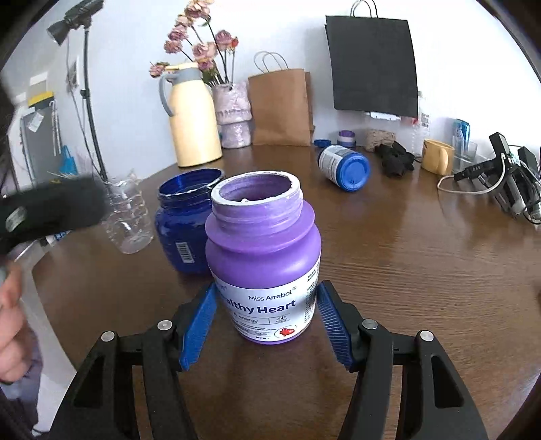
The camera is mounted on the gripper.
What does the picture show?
A gripper's black fingers are around a purple jar on a brown table, with other jars, a pitcher, flowers and bags behind it.
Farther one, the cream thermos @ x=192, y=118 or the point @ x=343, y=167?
The cream thermos
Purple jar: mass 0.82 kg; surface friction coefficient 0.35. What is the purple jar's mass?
0.82 kg
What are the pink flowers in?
The pink flowers are in a vase next to the cream pitcher.
